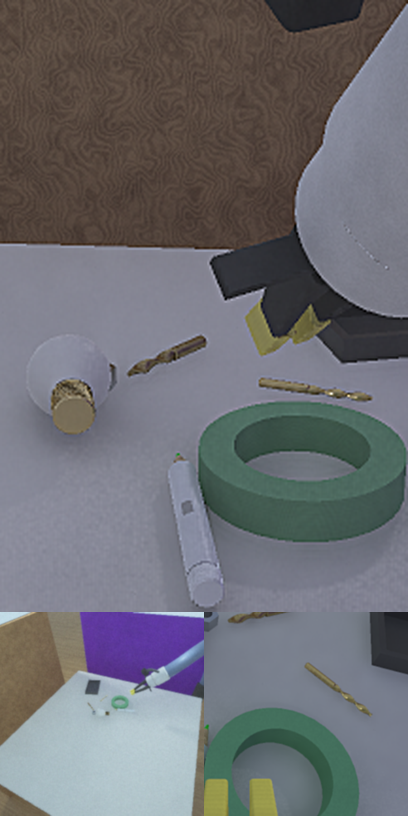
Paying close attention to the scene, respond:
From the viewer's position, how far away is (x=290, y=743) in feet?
0.981

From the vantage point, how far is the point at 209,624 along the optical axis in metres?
0.340

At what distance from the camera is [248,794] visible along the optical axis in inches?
10.61

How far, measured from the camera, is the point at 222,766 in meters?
0.249

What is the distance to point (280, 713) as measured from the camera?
290mm

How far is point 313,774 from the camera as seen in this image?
29.7 cm
